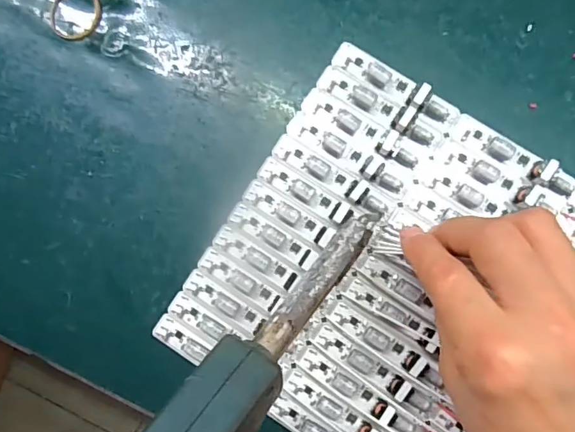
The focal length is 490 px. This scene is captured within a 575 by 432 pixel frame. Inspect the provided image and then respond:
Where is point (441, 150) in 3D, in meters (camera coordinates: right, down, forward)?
(0.082, -0.034, 0.272)

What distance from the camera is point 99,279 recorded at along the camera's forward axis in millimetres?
276

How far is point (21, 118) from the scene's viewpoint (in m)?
0.287

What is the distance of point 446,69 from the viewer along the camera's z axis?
280 mm

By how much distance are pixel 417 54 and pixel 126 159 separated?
17.3 cm

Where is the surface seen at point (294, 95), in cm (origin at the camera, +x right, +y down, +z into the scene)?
(0.3, -6.6, 27.9)

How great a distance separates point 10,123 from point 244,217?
0.151 metres

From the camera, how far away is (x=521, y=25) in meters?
0.277

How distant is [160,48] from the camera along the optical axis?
0.284 metres

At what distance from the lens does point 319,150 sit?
0.901 ft

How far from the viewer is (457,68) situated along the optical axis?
0.917ft

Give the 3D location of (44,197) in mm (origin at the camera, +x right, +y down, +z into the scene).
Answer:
(-143, -10, 284)

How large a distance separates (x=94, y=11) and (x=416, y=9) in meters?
0.181

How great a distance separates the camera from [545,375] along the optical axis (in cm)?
17.5

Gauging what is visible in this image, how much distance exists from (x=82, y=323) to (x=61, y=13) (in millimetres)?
179

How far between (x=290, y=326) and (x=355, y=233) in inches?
2.27

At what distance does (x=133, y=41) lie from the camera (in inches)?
11.26

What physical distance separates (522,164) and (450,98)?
5.2 centimetres
